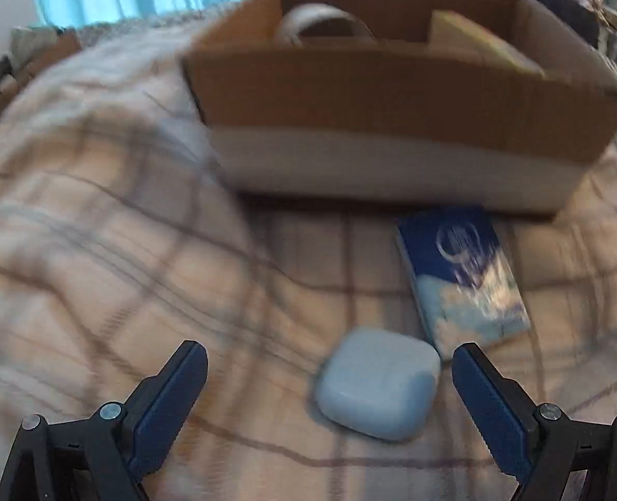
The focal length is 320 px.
[request] How far off is the dark blue packet located at 462,275 from whoever took this picture in meters?
[reply] Approx. 0.139 m.
[request] Tell me the distance from the viewpoint to the plaid blanket located at 81,223. In meters, please.
[reply] Approx. 0.138 m.
[request] What's the distance from my viewpoint to the spot at 216,500 in meters?
[reply] Approx. 0.078 m.
[request] depth from camera for the cardboard box located at 392,99
In meters, please.
[reply] Approx. 0.113 m.
